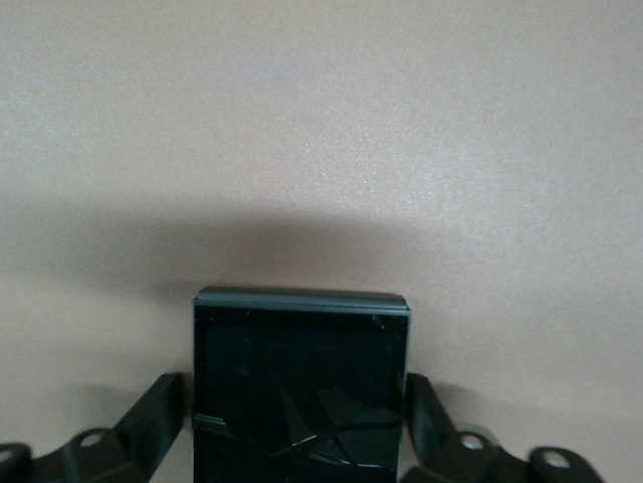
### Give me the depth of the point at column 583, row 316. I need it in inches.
The camera is 5.7 inches from the point at column 583, row 316.

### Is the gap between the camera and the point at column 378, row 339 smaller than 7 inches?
yes

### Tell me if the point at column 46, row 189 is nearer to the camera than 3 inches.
no

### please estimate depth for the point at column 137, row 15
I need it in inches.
I'd estimate 5.3 inches.

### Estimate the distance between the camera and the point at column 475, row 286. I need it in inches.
5.6 inches, roughly.

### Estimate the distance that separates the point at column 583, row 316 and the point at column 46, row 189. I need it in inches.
It's about 8.0 inches.

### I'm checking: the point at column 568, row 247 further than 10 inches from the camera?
no

